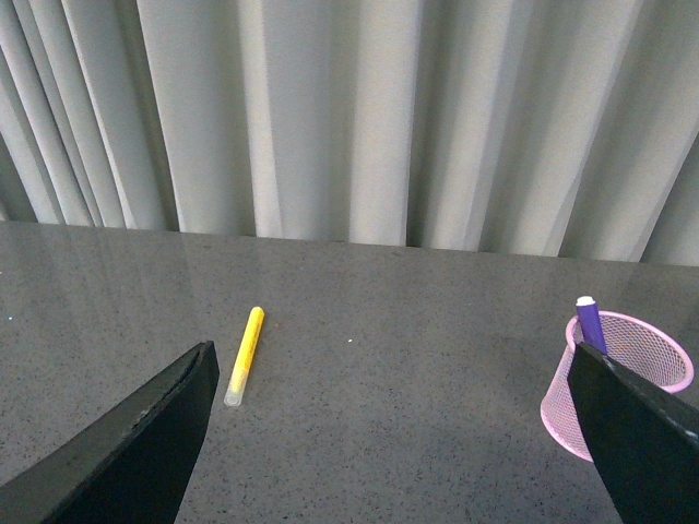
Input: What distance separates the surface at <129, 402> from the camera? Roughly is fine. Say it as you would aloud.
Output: eight centimetres
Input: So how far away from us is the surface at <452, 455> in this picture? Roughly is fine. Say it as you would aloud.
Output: thirty-six centimetres
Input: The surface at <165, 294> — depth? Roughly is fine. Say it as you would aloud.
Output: fifty-four centimetres
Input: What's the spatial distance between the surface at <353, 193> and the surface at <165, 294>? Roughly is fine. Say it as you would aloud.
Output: twenty-nine centimetres
